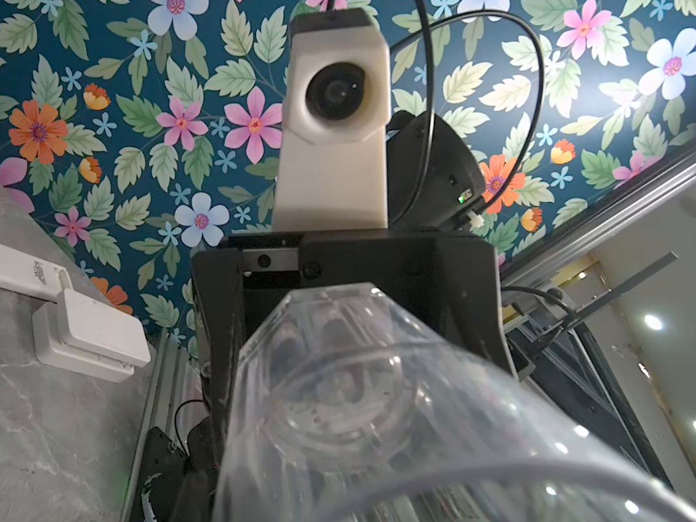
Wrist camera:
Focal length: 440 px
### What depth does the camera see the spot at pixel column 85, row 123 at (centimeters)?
57.0 centimeters

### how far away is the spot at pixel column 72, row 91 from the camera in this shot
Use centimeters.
54.9 centimeters

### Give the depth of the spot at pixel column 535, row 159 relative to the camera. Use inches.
30.7 inches

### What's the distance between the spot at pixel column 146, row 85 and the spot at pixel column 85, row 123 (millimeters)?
107 millimeters

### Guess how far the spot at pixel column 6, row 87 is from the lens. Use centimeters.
52.0 centimeters

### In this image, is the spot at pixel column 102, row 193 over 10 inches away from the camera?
yep

